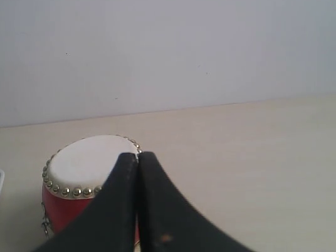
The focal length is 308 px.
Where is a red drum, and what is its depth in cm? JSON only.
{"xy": [82, 177], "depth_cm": 32.6}
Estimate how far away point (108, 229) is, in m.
0.068
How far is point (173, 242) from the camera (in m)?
0.063
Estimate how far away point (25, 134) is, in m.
0.699
